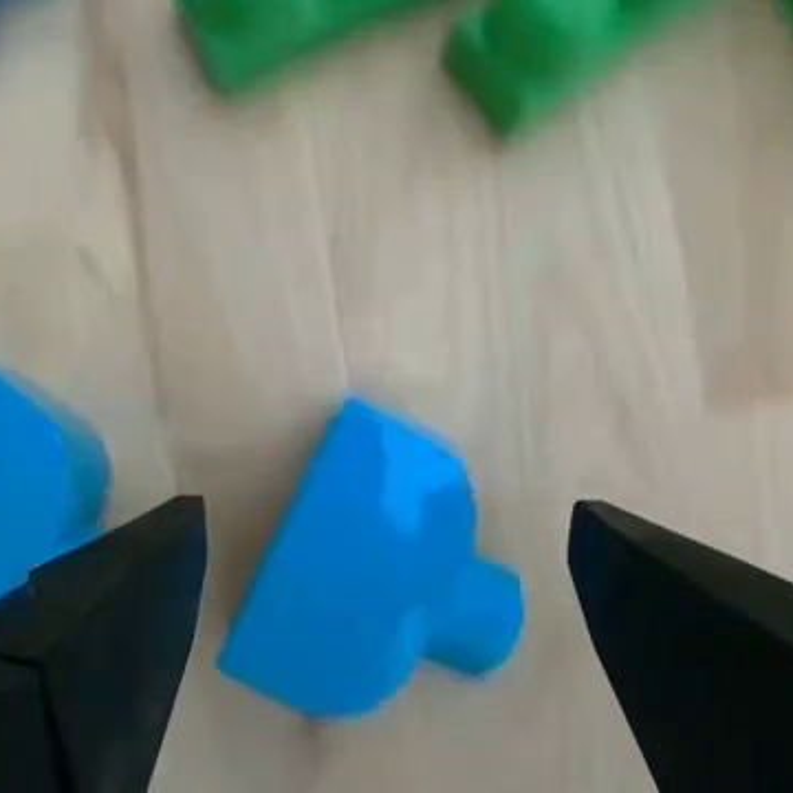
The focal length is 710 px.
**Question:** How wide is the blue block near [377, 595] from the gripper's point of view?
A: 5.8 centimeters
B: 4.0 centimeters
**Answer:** A

